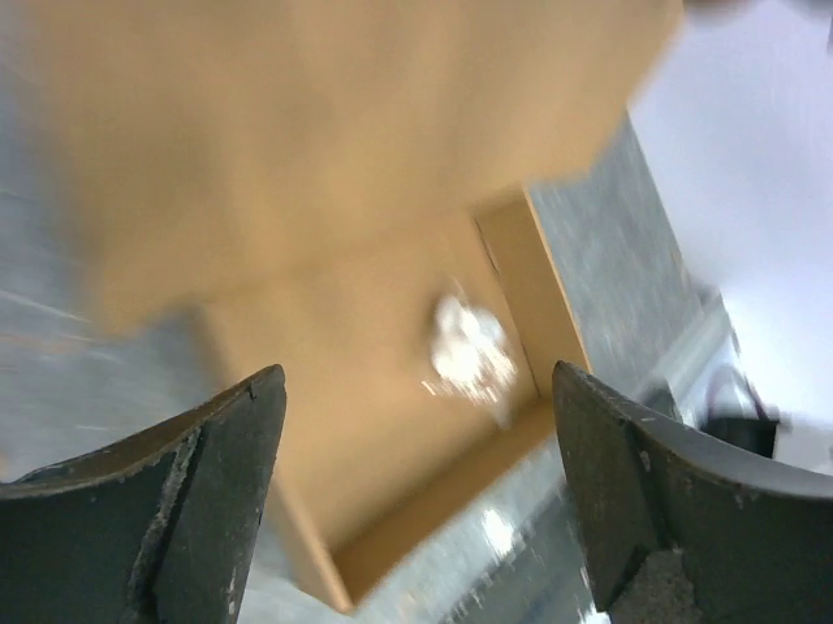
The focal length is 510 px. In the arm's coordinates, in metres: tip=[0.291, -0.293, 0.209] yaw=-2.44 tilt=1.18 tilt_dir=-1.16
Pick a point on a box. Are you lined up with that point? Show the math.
Box: at (383, 458)
Going straight down, the gripper lands at: (235, 405)
Error right in the image ≈ 0.106 m
Error up in the image ≈ -0.034 m
Image right, in the arm's axes = (cos(yaw), sin(yaw)) = (cos(-2.44), sin(-2.44)) = (-0.764, -0.645)
Image up, in the arm's axes = (-sin(yaw), cos(yaw)) = (0.645, -0.764)
Move = error right · image right + error up · image up = 0.106 · (-0.764, -0.645) + (-0.034) · (0.645, -0.764) = (-0.103, -0.042) m
New position = tip + move = (0.291, -0.293) + (-0.103, -0.042) = (0.188, -0.335) m
Distance to move = √((-0.103)² + (-0.042)²) = 0.111 m
Lined up (within 0.02 m)? 0.111 ≥ 0.02, so no
